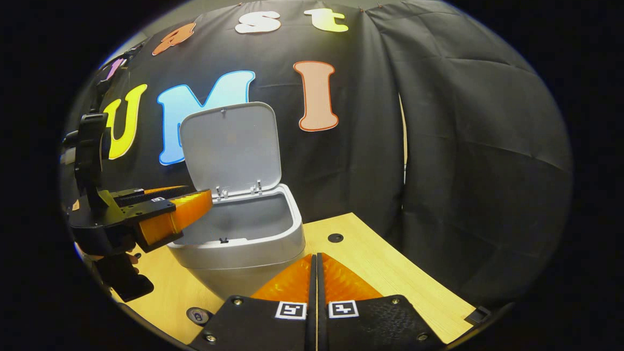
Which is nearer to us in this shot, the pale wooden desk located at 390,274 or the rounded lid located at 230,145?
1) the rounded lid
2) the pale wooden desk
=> 1) the rounded lid
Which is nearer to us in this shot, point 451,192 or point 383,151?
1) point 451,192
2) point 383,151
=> 1) point 451,192
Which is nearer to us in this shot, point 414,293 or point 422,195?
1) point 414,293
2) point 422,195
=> 1) point 414,293
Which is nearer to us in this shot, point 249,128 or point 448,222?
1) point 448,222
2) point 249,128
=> 2) point 249,128
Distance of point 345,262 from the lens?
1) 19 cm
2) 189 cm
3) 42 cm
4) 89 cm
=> 3) 42 cm
